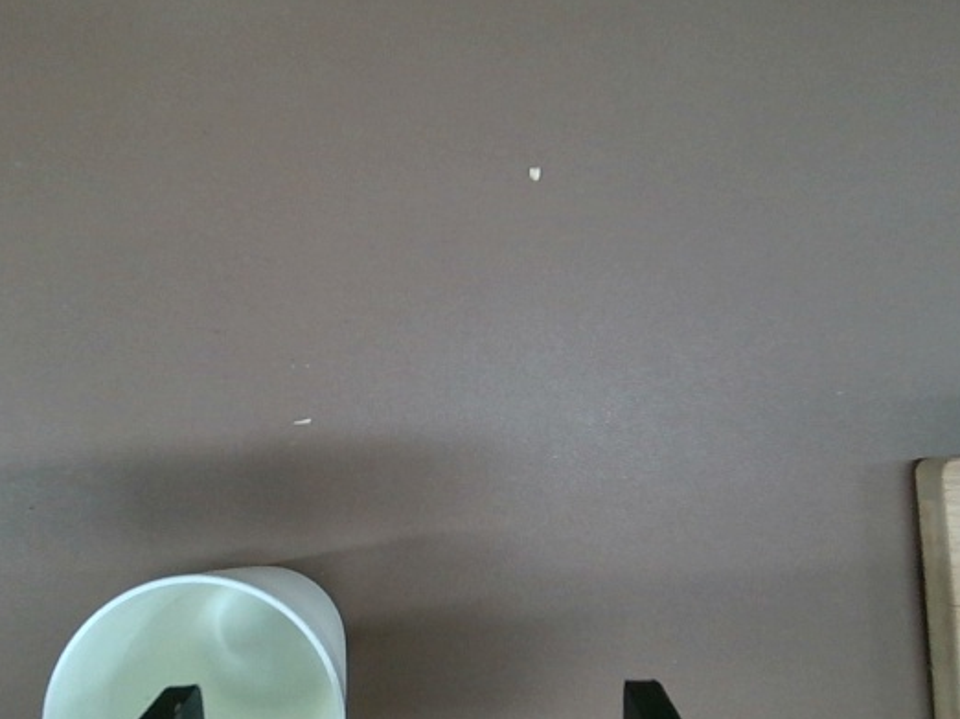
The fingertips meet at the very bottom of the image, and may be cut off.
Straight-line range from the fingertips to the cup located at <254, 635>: 11 cm.
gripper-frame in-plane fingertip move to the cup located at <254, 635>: 6 cm left; 2 cm down.
